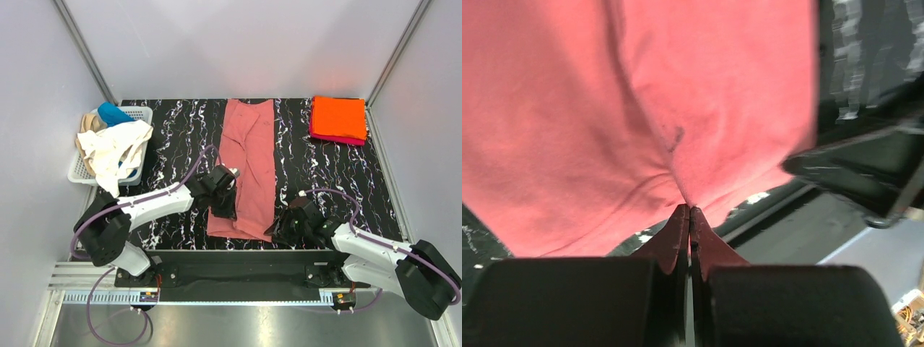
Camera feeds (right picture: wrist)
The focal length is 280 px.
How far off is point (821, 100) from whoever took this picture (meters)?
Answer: 0.245
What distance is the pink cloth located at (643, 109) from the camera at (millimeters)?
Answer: 166
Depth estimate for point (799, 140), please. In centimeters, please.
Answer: 22.6
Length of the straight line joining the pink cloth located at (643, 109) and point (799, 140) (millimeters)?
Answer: 129
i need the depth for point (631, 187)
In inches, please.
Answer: 7.2
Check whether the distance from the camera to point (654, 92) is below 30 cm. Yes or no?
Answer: yes
